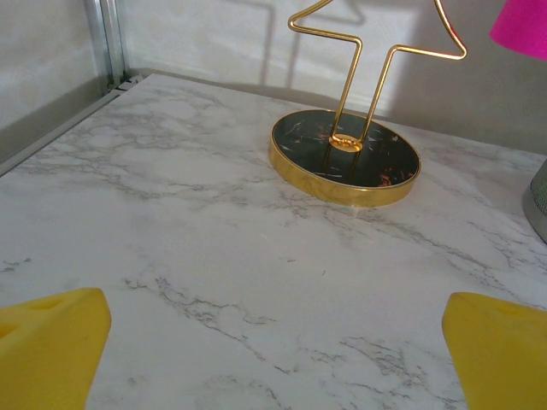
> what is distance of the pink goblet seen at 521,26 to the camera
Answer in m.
0.225
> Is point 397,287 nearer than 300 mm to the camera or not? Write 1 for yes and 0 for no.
1
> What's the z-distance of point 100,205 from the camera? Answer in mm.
259
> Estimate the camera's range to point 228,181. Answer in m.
0.303
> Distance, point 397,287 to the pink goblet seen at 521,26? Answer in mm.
197
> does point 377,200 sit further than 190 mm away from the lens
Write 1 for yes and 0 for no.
1
